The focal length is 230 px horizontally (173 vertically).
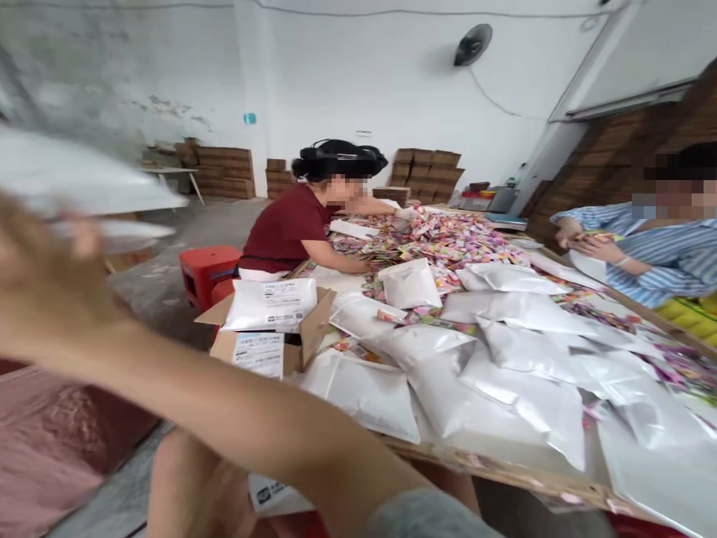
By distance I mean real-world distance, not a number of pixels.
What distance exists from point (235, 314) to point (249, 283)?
0.304ft

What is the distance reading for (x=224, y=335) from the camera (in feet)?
1.37

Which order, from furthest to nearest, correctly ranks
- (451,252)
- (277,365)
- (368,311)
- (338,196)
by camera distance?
(451,252), (338,196), (368,311), (277,365)

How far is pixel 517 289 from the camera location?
23.22 inches

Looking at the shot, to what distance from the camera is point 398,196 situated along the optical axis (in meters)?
2.08

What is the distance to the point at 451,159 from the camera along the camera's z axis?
13.649 feet

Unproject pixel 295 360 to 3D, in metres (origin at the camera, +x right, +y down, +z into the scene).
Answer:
(-0.114, 0.216, 0.411)

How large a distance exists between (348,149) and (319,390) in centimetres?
84.5

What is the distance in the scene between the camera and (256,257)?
34.29 inches

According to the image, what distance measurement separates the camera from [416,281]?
2.313 feet

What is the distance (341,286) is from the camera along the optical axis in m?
0.80

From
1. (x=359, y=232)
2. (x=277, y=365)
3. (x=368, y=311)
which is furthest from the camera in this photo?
(x=359, y=232)

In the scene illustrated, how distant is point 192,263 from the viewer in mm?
1196

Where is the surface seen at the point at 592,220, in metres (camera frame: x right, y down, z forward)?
(1.068, -0.298, 1.153)

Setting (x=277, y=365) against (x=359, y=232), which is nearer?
(x=277, y=365)

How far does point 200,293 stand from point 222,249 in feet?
1.13

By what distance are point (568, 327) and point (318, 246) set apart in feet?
2.34

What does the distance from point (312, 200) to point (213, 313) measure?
0.52m

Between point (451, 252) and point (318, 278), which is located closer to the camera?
point (318, 278)

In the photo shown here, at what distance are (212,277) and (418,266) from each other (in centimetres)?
105.5

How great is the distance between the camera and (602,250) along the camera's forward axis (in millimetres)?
905

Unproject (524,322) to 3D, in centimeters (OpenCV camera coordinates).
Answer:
(36.3, 15.6, 54.7)
